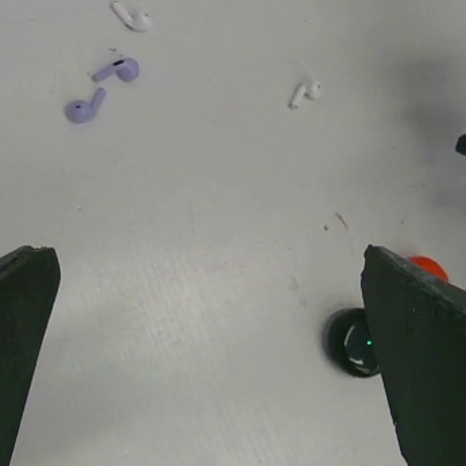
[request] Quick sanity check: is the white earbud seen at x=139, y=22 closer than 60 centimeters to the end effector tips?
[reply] Yes
